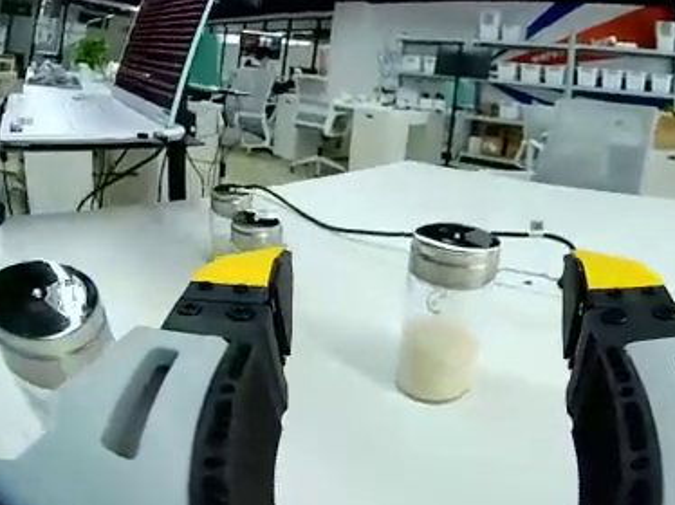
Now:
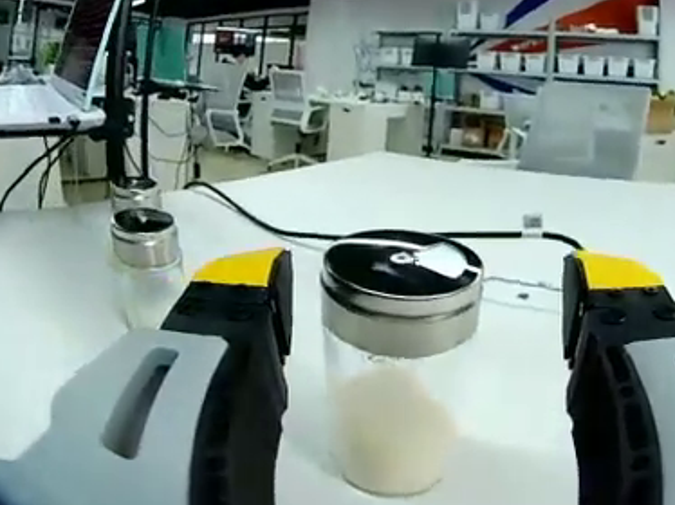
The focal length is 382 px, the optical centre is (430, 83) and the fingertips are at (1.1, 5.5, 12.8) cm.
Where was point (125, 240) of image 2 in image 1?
[244, 233]
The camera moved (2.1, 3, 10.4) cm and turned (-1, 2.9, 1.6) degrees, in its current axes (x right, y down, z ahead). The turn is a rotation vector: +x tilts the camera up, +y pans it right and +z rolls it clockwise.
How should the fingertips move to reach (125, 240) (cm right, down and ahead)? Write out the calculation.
Match in image 1: (244, 233)
Lens distortion: too large to triangulate
Depth by eye ~ 15.0 cm
Right of the camera ~ -17.3 cm
Down from the camera ~ 8.9 cm
From the fingertips = (right, down, depth) - fingertips = (-17.3, 8.9, 15.0) - (1.1, 5.5, 12.8) = (-18.4, 3.4, 2.2) cm
If I closed now, would that point be between the fingertips? no
